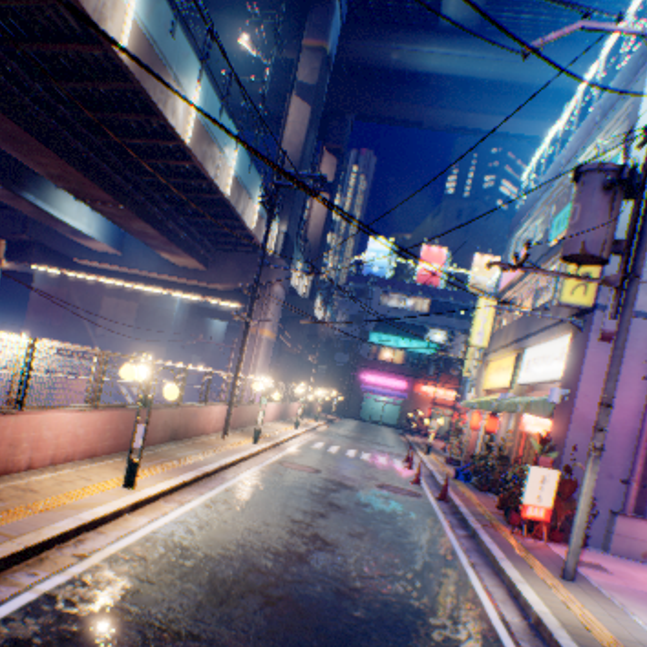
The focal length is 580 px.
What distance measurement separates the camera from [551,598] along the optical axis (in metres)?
8.81

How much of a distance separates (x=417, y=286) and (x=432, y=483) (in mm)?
46026

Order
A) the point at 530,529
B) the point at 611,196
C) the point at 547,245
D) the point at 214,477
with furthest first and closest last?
the point at 547,245
the point at 530,529
the point at 214,477
the point at 611,196

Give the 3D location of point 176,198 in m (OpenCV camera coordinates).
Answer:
(-6.67, -5.41, 26.53)

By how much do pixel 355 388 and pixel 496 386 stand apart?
4010 centimetres

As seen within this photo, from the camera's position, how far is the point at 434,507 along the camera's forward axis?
16.3 metres

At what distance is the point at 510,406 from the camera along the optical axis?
1801 centimetres

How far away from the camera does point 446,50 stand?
39.4 metres

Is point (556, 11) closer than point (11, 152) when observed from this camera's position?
No

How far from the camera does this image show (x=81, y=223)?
30.1 meters

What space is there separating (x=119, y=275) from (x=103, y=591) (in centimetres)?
3288

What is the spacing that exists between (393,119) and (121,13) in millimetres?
41044

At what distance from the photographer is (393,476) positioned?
2141 cm

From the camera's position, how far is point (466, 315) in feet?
216

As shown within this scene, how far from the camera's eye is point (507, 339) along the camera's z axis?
25.1m

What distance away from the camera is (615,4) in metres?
35.5

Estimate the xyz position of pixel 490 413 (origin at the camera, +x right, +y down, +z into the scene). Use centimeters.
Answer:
(681, 390, 2446)

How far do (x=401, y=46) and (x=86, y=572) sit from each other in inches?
1560

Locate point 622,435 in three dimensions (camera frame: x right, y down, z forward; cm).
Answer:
(716, 282, 1451)

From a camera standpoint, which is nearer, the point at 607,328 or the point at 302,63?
the point at 607,328

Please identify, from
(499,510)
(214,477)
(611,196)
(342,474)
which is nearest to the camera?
(611,196)

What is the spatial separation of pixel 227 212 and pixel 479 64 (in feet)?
69.6
